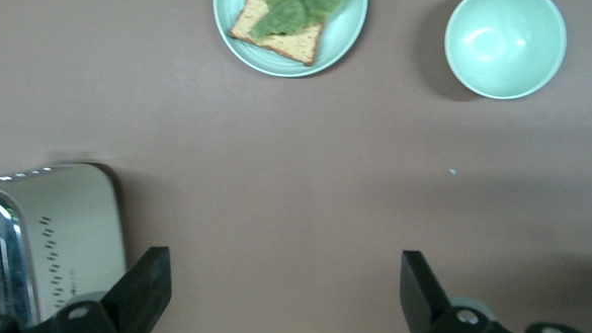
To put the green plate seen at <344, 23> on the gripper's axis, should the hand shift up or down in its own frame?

Up.

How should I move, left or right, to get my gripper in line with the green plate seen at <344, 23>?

Right.

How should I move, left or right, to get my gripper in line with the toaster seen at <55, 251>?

Left.

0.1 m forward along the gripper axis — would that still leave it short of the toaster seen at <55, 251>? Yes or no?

Yes.

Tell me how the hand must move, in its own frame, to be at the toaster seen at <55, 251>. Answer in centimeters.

Left: 27.2 cm; down: 10.1 cm; forward: 25.5 cm.

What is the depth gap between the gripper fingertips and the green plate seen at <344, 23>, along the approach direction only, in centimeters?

Approx. 36.5 cm.

